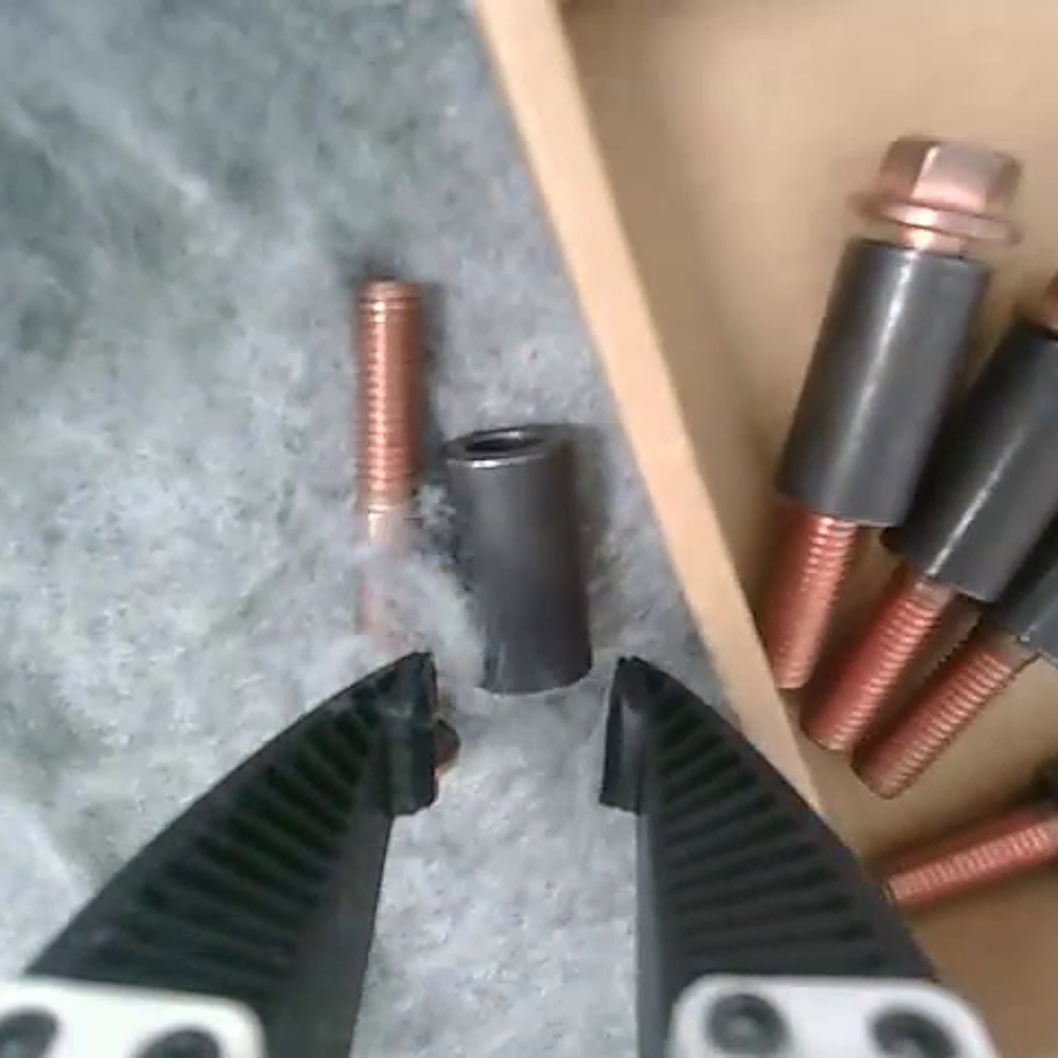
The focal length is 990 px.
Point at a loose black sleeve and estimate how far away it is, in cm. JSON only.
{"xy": [519, 549], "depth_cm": 13.4}
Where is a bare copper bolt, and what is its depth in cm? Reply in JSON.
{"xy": [386, 417], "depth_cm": 13.7}
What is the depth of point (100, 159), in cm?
13.0
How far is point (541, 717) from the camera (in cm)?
15.7
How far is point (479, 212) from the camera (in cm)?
13.6
